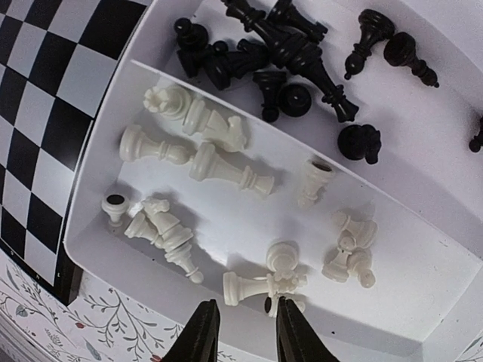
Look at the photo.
(1) Estimate the vertical offset, in the gripper's frame, from the end-effector axis to the white pawn @ column 208, row 165.
Solution: up by 0.044 metres
(2) Calculate the tool-frame translation, excluding approach, that aligns the gripper with the white tray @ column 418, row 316.
Solution: right by 0.129 metres, down by 0.065 metres
(3) What's the remaining forward stroke to the white pawn @ column 208, row 165?
Solution: 0.043 metres
(4) Left or right of the claw is the white pawn @ column 208, row 165?
Solution: left
(5) Given the gripper's current pointing direction, how far ahead of the fingertips is the white tray?
Solution: 0.022 metres
